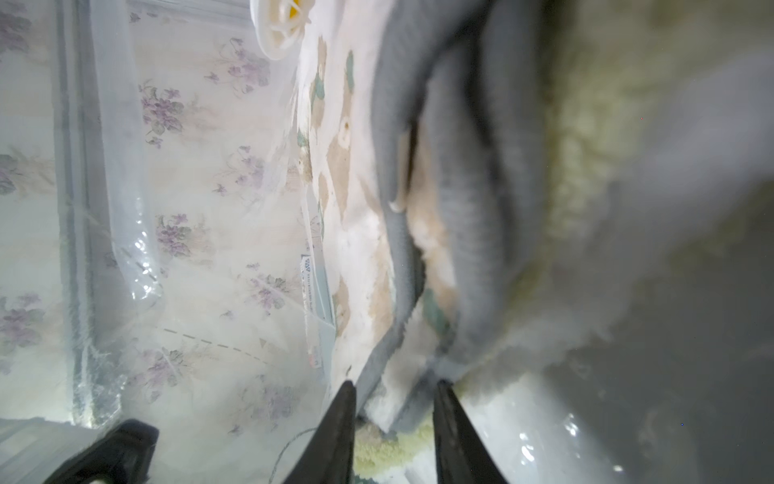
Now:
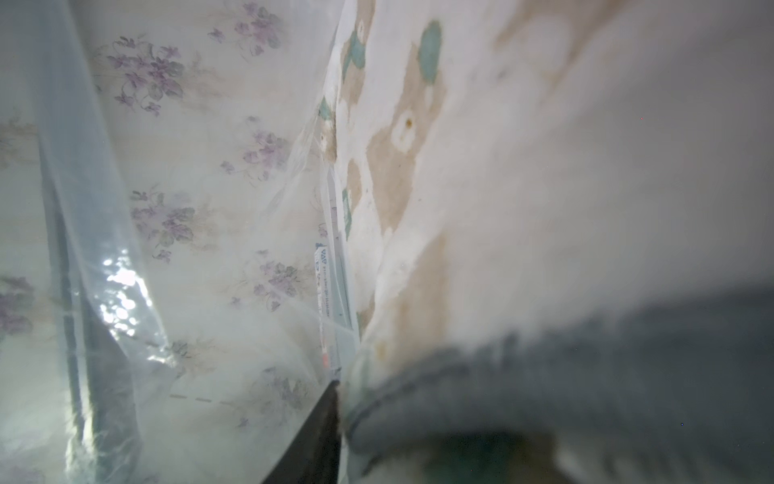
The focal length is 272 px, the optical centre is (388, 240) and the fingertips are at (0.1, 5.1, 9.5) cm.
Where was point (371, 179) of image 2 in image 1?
[332, 181]
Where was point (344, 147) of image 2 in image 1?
[315, 165]
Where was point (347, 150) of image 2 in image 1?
[317, 167]
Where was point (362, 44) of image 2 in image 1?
[322, 81]
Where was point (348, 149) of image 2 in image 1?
[317, 165]
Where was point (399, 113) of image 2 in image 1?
[341, 121]
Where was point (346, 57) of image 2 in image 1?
[312, 93]
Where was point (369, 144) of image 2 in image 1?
[328, 152]
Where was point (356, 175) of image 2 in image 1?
[324, 184]
